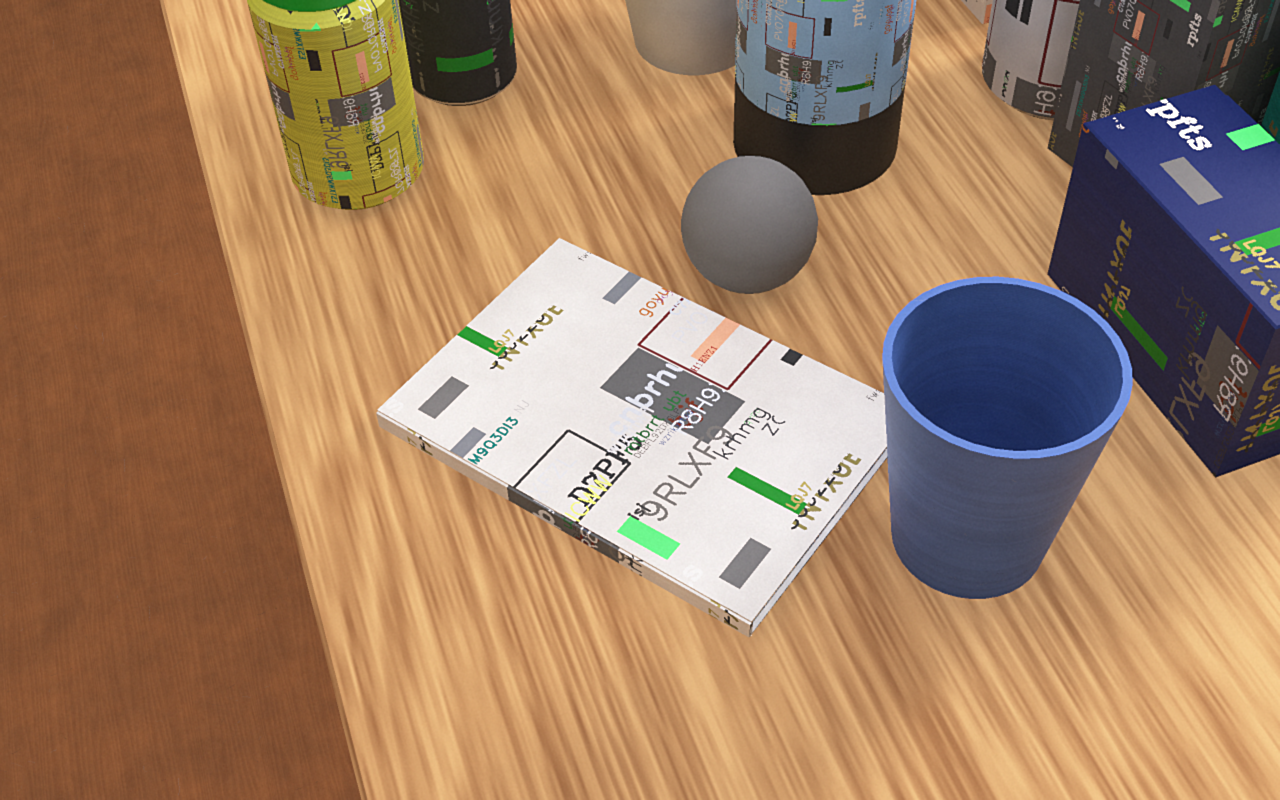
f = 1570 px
Can you tell how far the spot at pixel [1064, 132] is from the camera? Answer: ~0.705 m.
From the camera, how far is the cup near [995, 396]? Answer: ~0.564 m.
Between the box near [1184, 264] and the ball near [749, 224], how far is it? Answer: ~0.164 m.
If you stretched a string from the spot at pixel [657, 488] straight to the book near [649, 430], how long would it be? Answer: ~0.028 m.
I want to know how far the box near [1184, 264] is from the camera. Answer: ~0.570 m.
